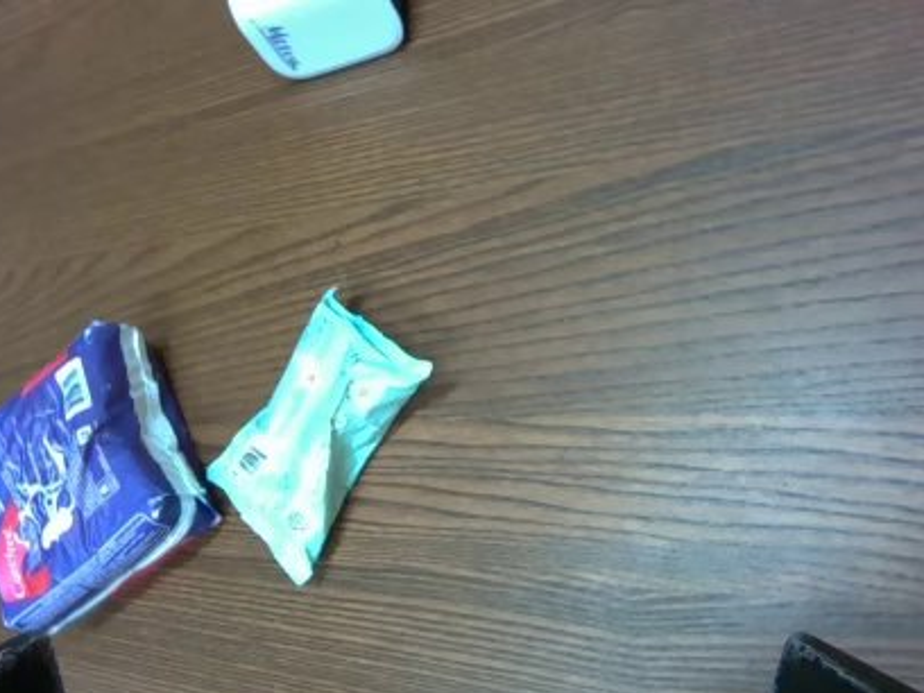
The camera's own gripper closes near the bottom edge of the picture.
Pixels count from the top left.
Report fingertip-to-purple pack at (x=89, y=488) range.

About 0.326 m

What is the separation between the fingertips and the small barcode at (x=69, y=374)?

About 0.357 m

